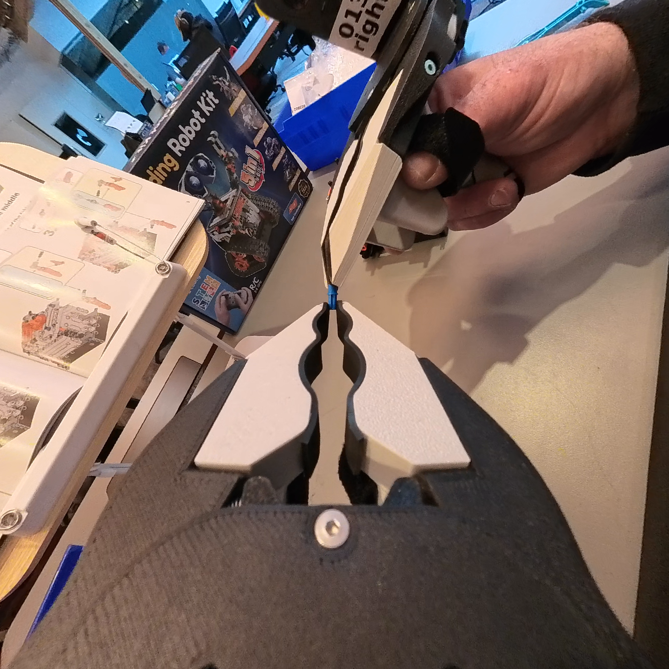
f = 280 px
[INFO] sensor-to-point at x=261, y=279 distance (millimetres): 481
[INFO] more distant: the point at x=391, y=59 or the point at x=163, y=327: point at x=163, y=327
[INFO] distance camera to the point at x=177, y=6 (millimetres): 4387
[INFO] the point at x=144, y=125 behind the point at x=399, y=476 (depth) (millimetres): 3452
[INFO] real distance the point at x=177, y=6 to the point at x=399, y=476 (millimetres): 7173
